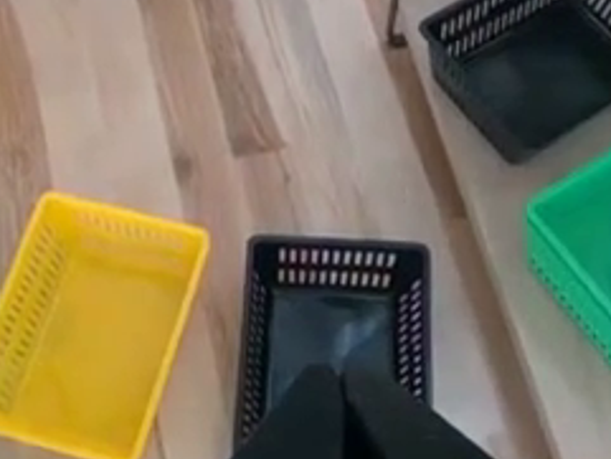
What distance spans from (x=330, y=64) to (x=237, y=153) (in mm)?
106

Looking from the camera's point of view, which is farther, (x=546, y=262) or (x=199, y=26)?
(x=199, y=26)

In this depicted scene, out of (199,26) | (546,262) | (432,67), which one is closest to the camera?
(546,262)

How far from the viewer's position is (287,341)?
54.0 centimetres

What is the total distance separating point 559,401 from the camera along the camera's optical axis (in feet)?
1.600

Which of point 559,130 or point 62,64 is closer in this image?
point 559,130

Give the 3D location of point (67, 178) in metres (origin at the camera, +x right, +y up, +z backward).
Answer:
(-0.174, 0.037, -0.588)

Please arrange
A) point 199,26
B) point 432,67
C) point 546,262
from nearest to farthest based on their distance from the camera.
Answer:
point 546,262
point 432,67
point 199,26

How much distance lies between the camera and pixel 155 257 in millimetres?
542

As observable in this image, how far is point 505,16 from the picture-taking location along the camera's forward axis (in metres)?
0.581

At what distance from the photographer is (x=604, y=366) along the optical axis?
0.498m

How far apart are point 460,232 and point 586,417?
154mm

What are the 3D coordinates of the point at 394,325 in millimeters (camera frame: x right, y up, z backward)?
(58, -64, -546)

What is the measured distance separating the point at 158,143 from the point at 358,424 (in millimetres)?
536

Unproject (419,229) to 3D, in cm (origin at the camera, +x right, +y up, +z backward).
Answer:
(7.9, 0.0, -57.9)

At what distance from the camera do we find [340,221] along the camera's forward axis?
1.902 ft

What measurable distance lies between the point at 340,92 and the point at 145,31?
0.535 ft

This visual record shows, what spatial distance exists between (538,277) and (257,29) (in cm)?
29.3

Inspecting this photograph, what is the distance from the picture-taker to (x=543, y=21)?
606 millimetres

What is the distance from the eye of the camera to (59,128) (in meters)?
0.605

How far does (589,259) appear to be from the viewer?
0.522 metres

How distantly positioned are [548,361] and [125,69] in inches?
14.72

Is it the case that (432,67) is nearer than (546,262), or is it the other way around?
(546,262)
